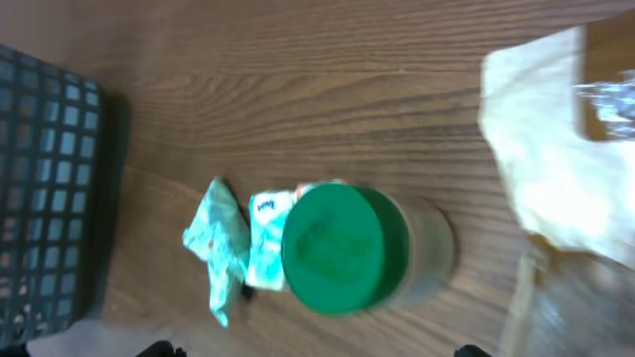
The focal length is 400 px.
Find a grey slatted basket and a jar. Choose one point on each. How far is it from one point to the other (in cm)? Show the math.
Grey slatted basket: pixel (27, 197), depth ≈ 46.3 cm
Jar: pixel (369, 240), depth ≈ 18.1 cm
Offset in the image plane ≈ 37.4 cm
Depth offset = 46.3 − 18.1 = 28.2 cm
Distance = √(offset in the image plane² + depth offset²) = √(37.4² + 28.2²) = 46.8 cm
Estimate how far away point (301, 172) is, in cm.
32.8
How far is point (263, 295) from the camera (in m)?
0.348
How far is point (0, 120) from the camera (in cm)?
42.7
